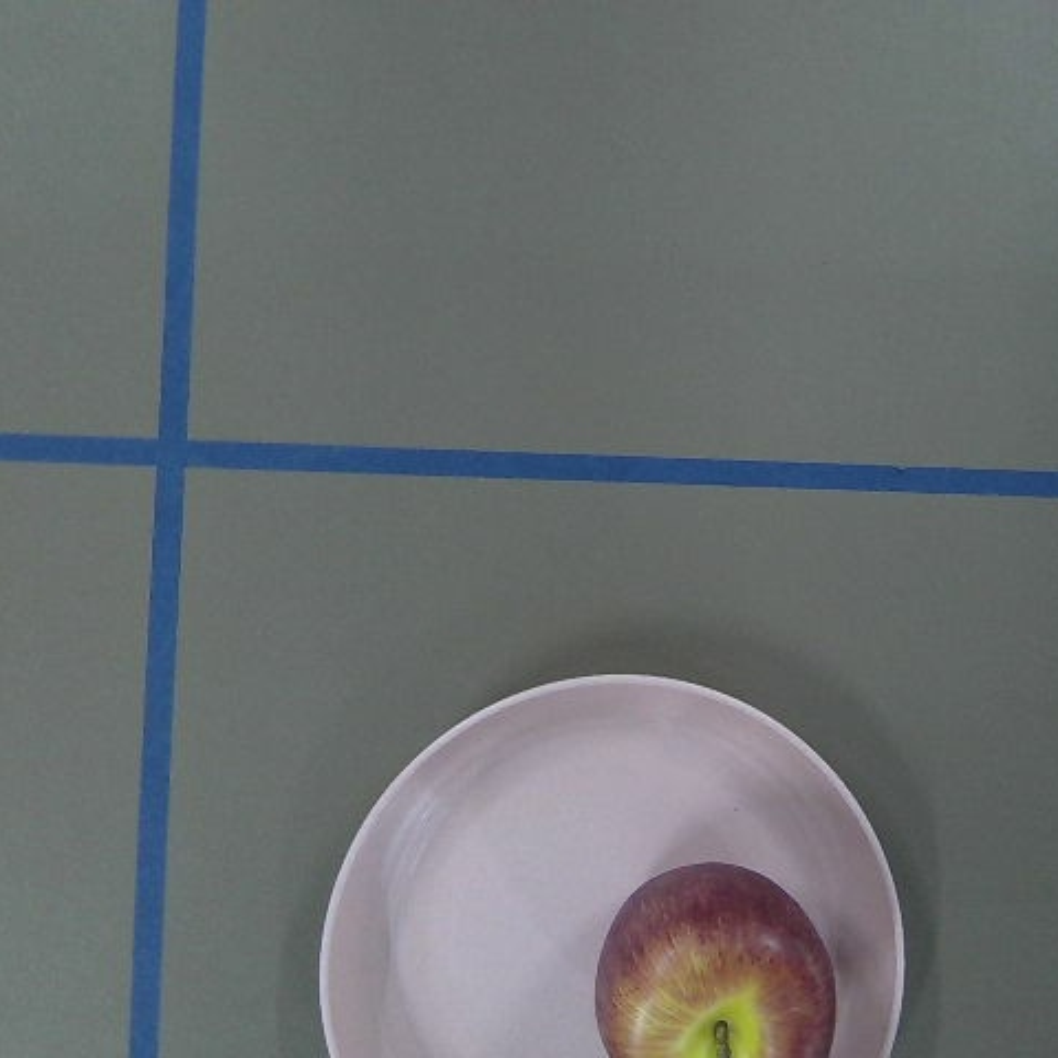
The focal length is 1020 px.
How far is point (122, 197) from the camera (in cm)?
37.3
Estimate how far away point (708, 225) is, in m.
0.388
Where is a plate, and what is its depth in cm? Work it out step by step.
Pixel: (494, 860)
Edges: (342, 866), (887, 866)
Size in the image = 887 - 342 = 545 px
Real size ~ 18.7 cm
Distance = focal length * real size / size in the image = 1020 * 18.7 / 545 = 35.0 cm
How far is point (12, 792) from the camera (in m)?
0.364
